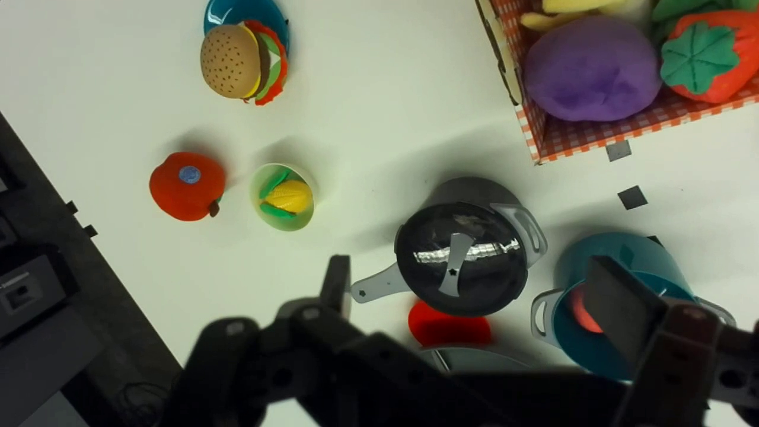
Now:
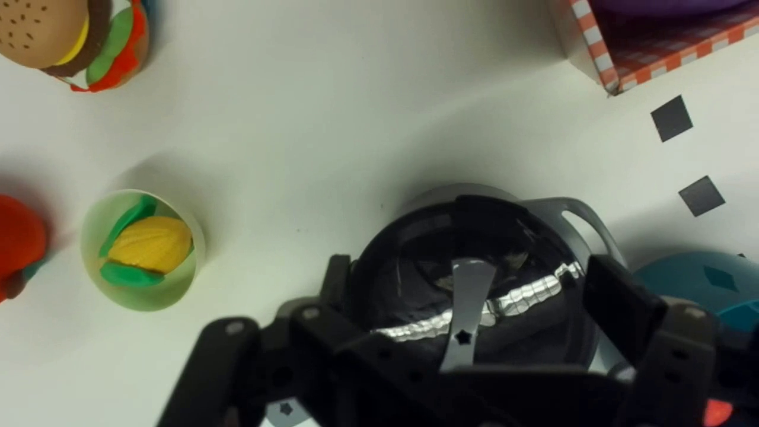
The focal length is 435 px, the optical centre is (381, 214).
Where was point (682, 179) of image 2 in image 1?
[620, 186]
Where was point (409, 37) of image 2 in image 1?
[449, 79]
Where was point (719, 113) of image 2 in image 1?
[649, 147]
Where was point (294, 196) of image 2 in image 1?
[371, 170]
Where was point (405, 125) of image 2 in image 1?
[443, 134]
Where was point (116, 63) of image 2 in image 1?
[270, 90]
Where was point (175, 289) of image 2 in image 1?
[302, 220]
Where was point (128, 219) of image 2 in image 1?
[278, 181]
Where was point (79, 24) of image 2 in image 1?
[255, 78]
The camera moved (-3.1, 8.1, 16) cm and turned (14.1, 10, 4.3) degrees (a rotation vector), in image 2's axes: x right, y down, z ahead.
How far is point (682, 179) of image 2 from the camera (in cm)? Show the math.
Same point in image 1: (620, 186)
Lens distortion: small
Corrected for the turn = (620, 186) rotated by (-14.1, -10, -4.3) degrees = (532, 278)
Parallax in x = 532 - 682 = -150 px
Pixels from centre = 532 - 381 = 151 px
Depth = (focal length * move right - pixels from centre * move ahead) / parallax = (435 * (-3.1) - 151 * 16) / (-150) = (-1348.5 - 2416) / (-150) = -3764.5 / (-150) = 25.1 cm
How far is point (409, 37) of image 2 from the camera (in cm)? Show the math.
Same point in image 1: (449, 79)
Lens distortion: small
Corrected for the turn = (449, 79) rotated by (-14.1, -10, -4.3) degrees = (365, 189)
Parallax in y = 189 - 37 = 152 px
Pixels from centre = 189 - 214 = -25 px
Depth = (focal length * move down - pixels from centre * move ahead) / parallax = (435 * 8.1 - (-25) * 16) / 152 = (3523.5 - (-400)) / 152 = 3923.5 / 152 = 25.8 cm
